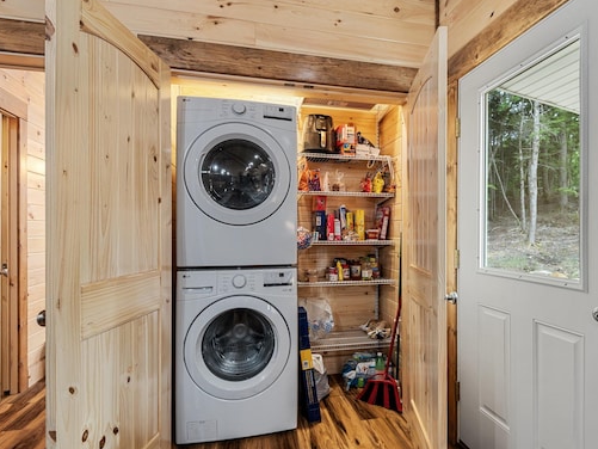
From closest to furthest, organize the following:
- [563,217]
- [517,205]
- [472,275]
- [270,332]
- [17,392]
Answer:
[563,217] → [517,205] → [472,275] → [270,332] → [17,392]

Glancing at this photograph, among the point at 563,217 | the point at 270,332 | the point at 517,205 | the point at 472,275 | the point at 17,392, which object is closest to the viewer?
the point at 563,217

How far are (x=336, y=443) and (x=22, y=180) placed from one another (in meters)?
2.76

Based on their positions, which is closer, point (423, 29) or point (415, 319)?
point (415, 319)

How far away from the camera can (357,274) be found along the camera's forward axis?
272 cm

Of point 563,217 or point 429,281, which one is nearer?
point 563,217

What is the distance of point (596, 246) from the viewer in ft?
3.39

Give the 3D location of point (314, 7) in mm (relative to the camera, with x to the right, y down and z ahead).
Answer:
(94, -1196, 1927)

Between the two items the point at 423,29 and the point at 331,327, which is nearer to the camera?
the point at 423,29

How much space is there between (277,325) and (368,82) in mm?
1474

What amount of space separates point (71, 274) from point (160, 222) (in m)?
0.57

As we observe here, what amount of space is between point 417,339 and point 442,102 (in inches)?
44.1

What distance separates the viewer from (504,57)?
145cm

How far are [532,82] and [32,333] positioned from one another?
3.55 m

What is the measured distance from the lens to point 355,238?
2707 millimetres

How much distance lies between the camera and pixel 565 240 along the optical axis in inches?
45.9

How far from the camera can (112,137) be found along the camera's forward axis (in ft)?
4.50

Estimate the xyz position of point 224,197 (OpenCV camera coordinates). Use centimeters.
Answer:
(-41, -15, 198)

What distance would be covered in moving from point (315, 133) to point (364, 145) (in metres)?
0.44

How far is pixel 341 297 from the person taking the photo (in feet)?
9.33

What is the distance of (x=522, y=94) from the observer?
4.55 feet

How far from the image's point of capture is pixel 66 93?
1142mm

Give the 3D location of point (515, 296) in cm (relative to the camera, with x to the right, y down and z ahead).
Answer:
(93, 31, 137)
